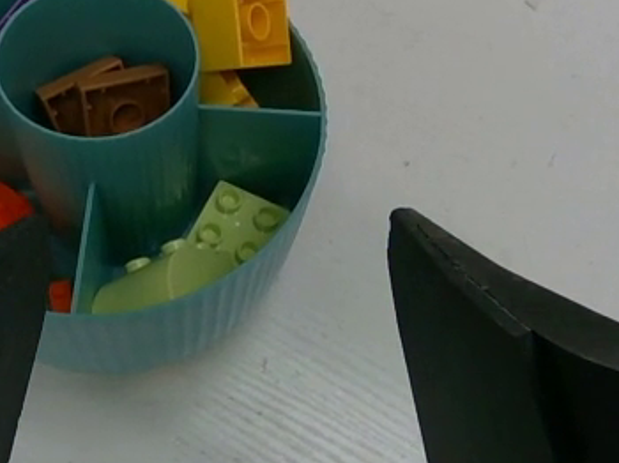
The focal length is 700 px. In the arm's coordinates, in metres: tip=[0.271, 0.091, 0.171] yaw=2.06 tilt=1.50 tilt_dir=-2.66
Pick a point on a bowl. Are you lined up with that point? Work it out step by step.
Bowl: pixel (188, 336)
Spot straight below the gripper: (198, 410)
Offset right in the image ≈ -0.006 m
Offset up in the image ≈ 0.009 m
Image right, in the arm's axes = (cos(yaw), sin(yaw)) = (cos(2.06), sin(2.06)) = (-0.470, 0.883)
Image up, in the arm's axes = (-sin(yaw), cos(yaw)) = (-0.883, -0.470)
Move = offset right · image right + offset up · image up = -0.006 · (-0.470, 0.883) + 0.009 · (-0.883, -0.470) = (-0.005, -0.010) m
New position = tip + move = (0.271, 0.091) + (-0.005, -0.010) = (0.266, 0.081) m
Distance to move = √((-0.005)² + (-0.010)²) = 0.011 m
Lined up (within 0.02 m)? 0.011 < 0.02, so yes
